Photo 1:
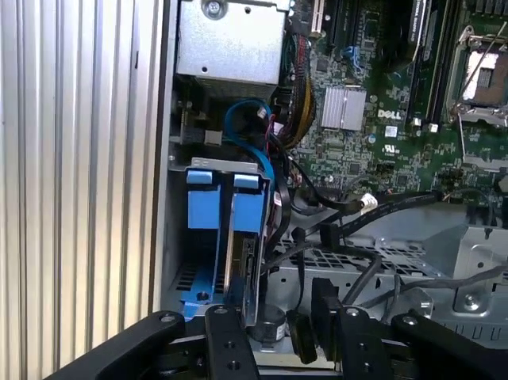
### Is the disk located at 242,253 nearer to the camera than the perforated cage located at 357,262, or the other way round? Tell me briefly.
The disk, it seems.

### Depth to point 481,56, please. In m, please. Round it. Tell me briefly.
Roughly 0.33 m from the viewpoint.

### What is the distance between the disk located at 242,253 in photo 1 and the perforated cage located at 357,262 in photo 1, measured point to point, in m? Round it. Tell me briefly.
About 0.15 m apart.

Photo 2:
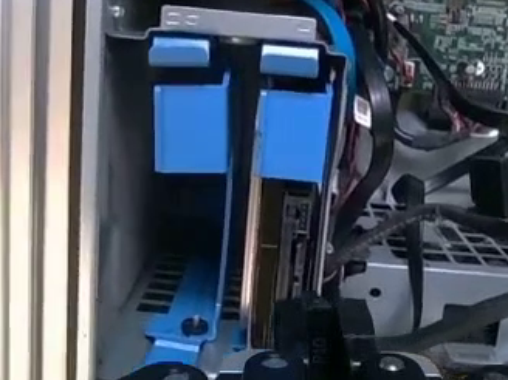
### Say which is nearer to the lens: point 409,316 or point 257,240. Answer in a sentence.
I'd say point 257,240.

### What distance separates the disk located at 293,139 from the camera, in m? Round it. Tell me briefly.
Close to 0.18 m.

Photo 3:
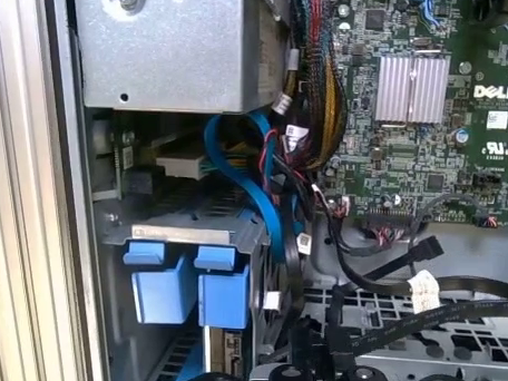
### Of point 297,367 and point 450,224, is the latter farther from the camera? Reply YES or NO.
YES

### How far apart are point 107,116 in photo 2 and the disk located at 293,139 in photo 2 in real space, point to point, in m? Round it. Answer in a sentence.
I'd say 0.05 m.

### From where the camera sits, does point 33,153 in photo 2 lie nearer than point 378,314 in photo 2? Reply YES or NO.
NO

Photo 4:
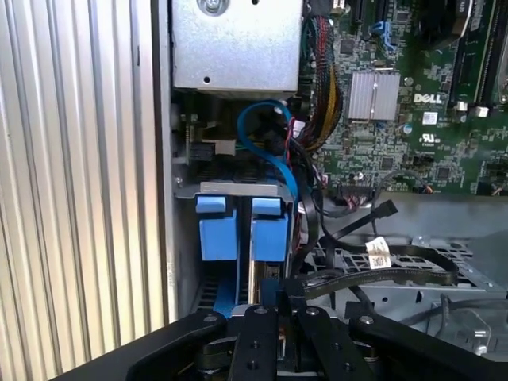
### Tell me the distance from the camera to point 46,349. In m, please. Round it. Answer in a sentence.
It's about 0.39 m away.

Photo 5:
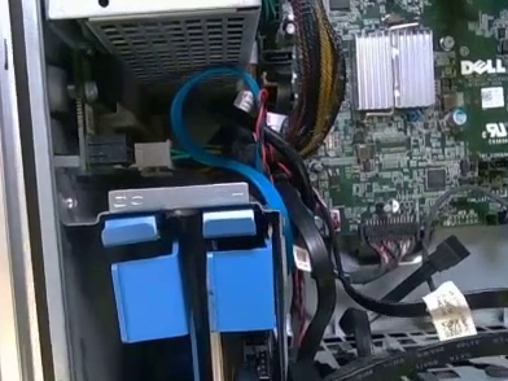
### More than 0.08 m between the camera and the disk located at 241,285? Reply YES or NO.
YES

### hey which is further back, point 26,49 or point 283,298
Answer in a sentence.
I'd go with point 283,298.

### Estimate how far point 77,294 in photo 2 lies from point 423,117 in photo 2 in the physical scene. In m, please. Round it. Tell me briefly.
Around 0.20 m, point to point.

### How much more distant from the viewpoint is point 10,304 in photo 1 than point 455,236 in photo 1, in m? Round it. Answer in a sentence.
That's about 0.08 m.

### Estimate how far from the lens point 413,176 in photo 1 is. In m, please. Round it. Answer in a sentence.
The depth is 0.36 m.

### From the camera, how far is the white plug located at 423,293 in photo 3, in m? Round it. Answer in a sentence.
The depth is 0.22 m.

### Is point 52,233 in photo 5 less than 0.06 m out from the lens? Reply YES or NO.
NO

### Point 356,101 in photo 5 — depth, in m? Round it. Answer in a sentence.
I'd estimate 0.30 m.

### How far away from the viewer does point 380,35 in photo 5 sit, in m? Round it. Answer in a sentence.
Its depth is about 0.30 m.

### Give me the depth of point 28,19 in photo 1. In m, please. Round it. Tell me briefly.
Around 0.33 m.

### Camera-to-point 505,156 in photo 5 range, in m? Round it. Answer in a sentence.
That's 0.31 m.

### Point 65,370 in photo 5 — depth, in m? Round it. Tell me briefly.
Depth: 0.15 m.

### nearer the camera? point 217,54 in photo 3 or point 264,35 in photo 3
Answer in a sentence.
Point 217,54 in photo 3 is closer.

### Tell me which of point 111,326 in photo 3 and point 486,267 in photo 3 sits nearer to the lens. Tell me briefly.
Closer: point 111,326 in photo 3

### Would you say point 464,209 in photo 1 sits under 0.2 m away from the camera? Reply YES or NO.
NO

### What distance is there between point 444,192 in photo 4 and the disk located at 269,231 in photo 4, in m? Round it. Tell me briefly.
Just about 0.23 m.

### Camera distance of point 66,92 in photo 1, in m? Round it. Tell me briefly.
Somewhere near 0.34 m.

